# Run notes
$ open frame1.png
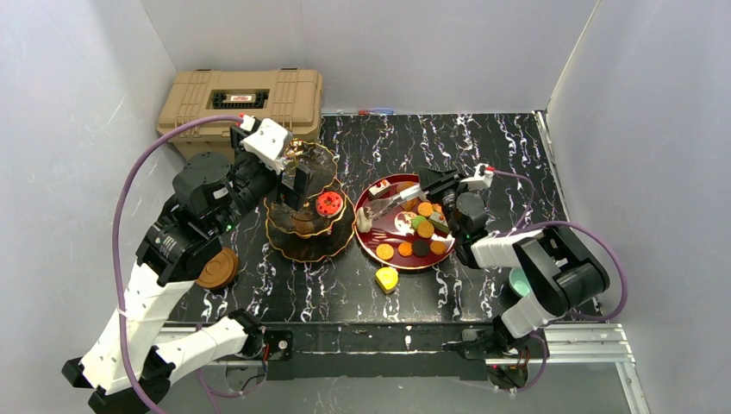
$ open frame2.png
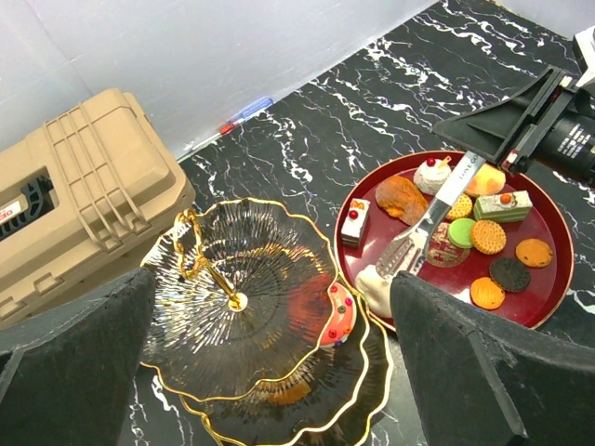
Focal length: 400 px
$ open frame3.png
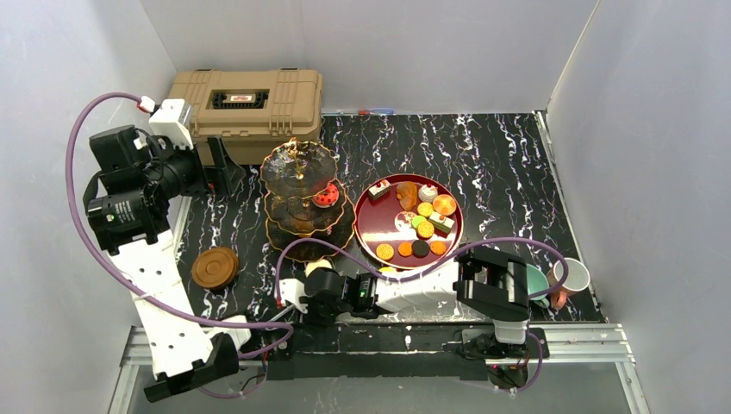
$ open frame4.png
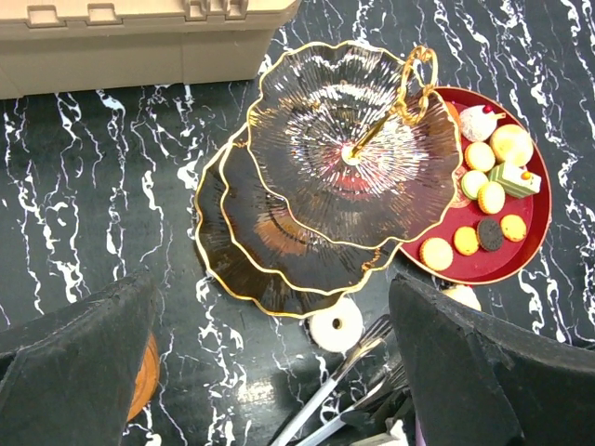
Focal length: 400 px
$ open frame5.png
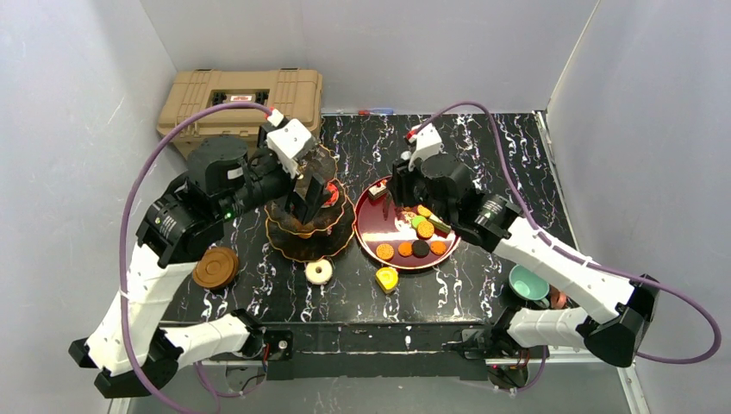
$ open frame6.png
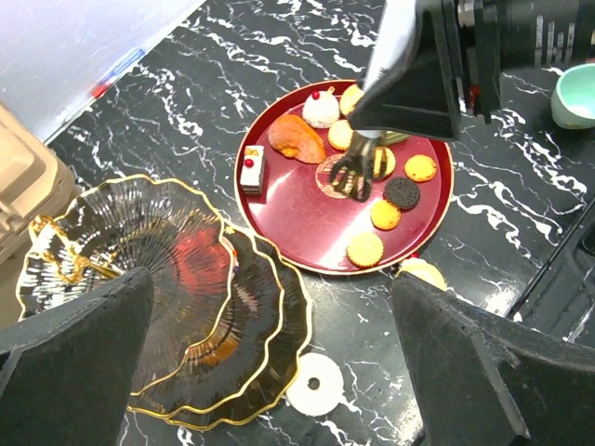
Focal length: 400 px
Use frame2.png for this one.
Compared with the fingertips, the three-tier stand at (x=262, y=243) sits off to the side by 1.0 cm to the left.
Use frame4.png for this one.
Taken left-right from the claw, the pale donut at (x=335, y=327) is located 7.7 cm to the right.
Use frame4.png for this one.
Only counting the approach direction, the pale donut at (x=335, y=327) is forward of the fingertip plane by 14.9 cm.
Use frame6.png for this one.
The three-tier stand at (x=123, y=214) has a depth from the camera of 32.3 cm.
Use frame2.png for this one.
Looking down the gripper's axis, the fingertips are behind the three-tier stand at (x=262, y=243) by 12.3 cm.
